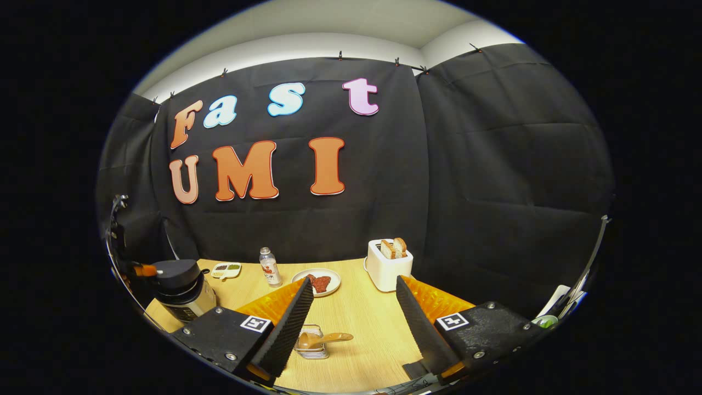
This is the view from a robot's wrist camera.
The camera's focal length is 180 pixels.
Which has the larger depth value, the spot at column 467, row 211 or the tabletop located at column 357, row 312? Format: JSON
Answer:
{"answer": "spot at column 467, row 211"}
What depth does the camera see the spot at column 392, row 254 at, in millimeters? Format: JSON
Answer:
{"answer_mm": 523}
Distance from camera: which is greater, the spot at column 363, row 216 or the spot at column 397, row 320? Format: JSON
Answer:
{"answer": "spot at column 363, row 216"}
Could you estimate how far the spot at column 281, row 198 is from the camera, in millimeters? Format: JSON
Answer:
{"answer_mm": 782}
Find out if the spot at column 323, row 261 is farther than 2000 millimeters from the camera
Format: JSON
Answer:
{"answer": false}
